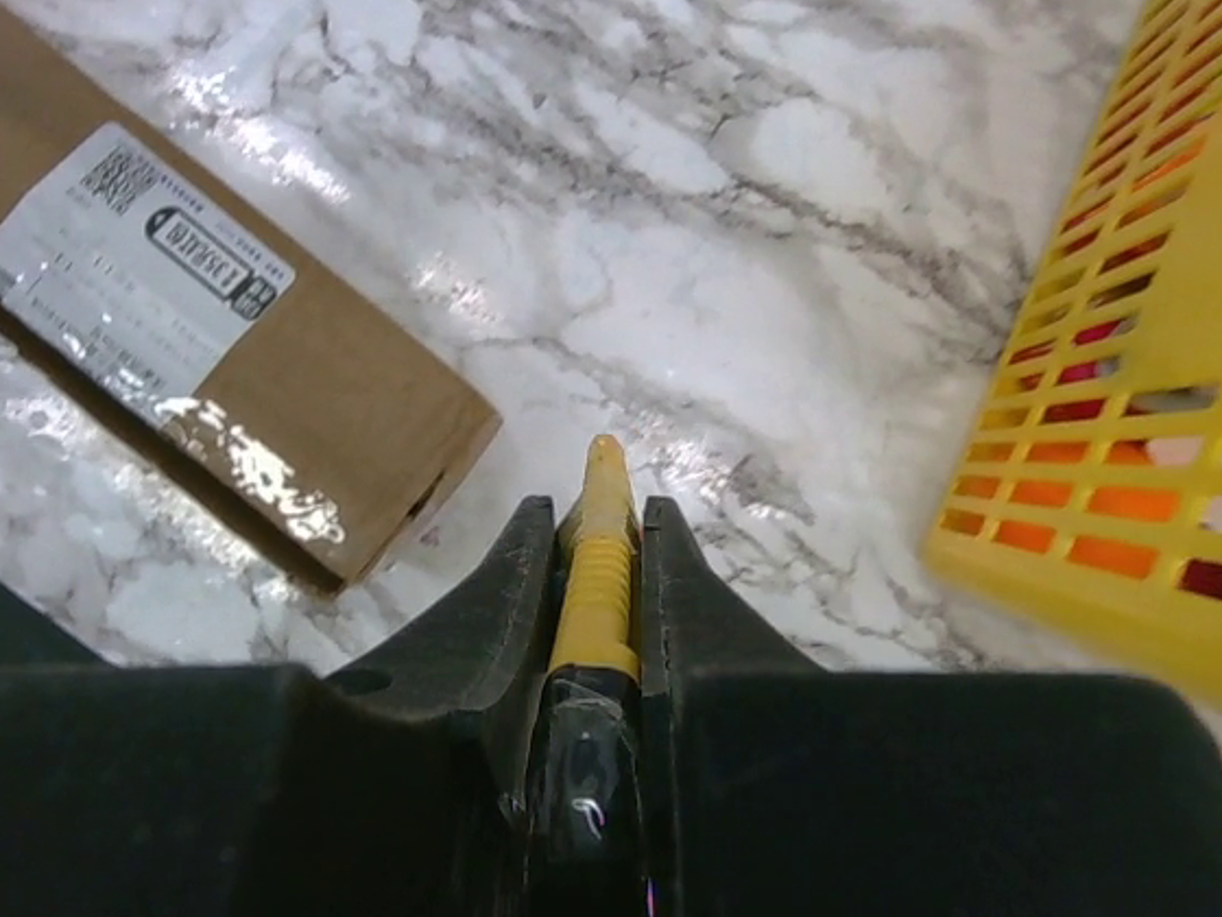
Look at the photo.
(1) To grasp the white printed label, what opening width is needed?
Solution: roughly 7.6 cm
